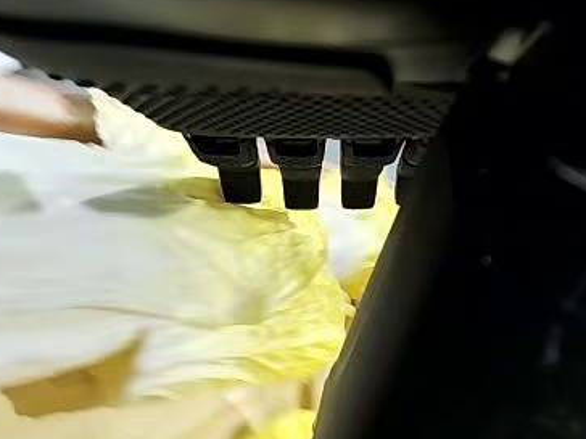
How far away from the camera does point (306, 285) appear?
0.180m

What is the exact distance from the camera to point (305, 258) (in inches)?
6.98

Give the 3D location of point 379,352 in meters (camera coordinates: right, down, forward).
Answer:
(0.010, 0.015, 0.054)

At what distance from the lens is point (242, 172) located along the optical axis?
6.09 inches

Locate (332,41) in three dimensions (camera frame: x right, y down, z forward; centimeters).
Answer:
(0.4, -1.9, 5.3)

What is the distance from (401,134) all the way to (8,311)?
0.335ft

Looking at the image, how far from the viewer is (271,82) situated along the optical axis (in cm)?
6.4

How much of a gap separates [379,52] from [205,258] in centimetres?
11.3

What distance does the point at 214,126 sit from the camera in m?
0.089

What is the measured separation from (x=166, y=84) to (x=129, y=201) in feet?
0.287

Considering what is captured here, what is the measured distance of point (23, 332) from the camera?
0.124 metres

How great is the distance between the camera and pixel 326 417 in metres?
0.064

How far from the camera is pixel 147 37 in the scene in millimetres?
56

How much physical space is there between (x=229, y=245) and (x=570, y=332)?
0.127m

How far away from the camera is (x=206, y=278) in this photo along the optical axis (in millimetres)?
157

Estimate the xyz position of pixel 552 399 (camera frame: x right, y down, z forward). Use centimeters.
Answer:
(2.7, 1.9, 4.7)

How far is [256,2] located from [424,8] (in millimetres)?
16
